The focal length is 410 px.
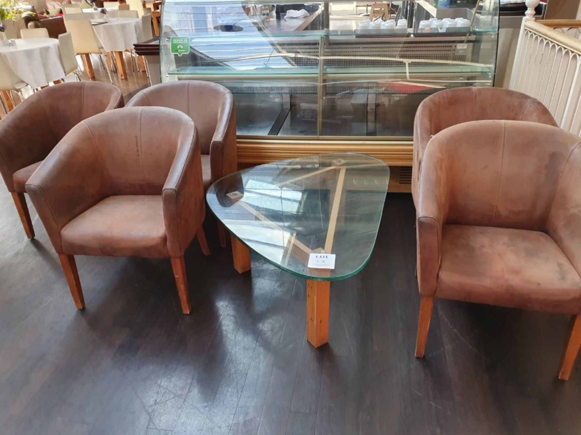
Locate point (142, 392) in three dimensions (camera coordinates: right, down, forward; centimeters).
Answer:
(-59, 69, 163)

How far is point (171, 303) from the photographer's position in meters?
2.10

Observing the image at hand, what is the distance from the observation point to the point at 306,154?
2779 mm

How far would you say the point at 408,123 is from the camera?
280cm

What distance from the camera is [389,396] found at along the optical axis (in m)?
1.58

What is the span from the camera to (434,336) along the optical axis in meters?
1.84

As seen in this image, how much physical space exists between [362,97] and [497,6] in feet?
2.91

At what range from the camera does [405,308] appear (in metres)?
2.01

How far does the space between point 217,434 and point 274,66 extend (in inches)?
83.7

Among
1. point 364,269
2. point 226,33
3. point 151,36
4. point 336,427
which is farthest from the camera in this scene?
point 151,36

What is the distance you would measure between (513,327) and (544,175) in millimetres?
698

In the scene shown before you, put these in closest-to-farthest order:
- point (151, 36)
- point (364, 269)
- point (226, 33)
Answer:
point (364, 269)
point (226, 33)
point (151, 36)

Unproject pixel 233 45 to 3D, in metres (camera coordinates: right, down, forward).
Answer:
(-0.38, -1.15, 2.77)

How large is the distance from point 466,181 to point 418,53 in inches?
46.3

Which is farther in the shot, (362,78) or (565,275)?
(362,78)

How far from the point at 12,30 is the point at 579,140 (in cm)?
719

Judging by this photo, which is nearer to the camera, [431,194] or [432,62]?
[431,194]

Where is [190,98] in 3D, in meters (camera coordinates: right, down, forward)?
(-0.63, -0.76, 2.61)

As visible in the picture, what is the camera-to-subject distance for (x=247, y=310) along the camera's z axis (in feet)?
6.66

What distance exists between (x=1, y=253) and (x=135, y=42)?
16.6ft

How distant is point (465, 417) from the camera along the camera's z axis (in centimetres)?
150

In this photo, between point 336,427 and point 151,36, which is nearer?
point 336,427

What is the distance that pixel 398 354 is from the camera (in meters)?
1.76
